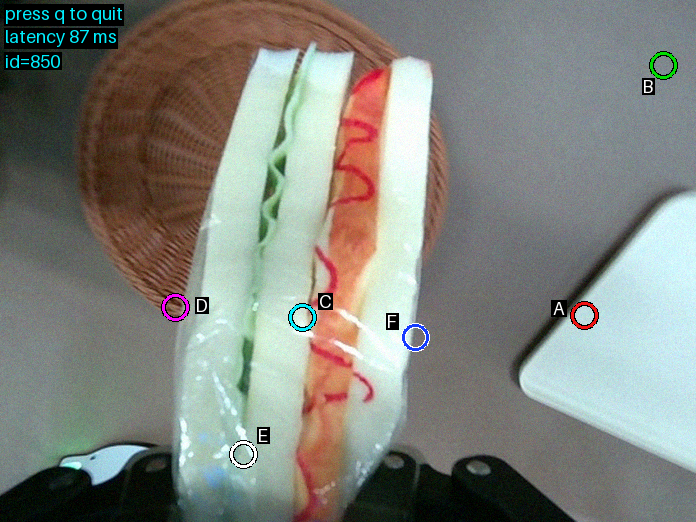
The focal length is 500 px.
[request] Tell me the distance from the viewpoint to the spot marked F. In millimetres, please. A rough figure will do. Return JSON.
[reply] {"estimate_mm": 529}
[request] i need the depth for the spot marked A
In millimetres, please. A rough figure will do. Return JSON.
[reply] {"estimate_mm": 513}
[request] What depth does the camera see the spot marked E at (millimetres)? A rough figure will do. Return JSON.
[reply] {"estimate_mm": 108}
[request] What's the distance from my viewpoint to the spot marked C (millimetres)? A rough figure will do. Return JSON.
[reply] {"estimate_mm": 115}
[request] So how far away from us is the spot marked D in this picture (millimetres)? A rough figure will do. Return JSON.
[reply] {"estimate_mm": 442}
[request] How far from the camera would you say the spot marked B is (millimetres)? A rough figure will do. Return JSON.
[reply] {"estimate_mm": 410}
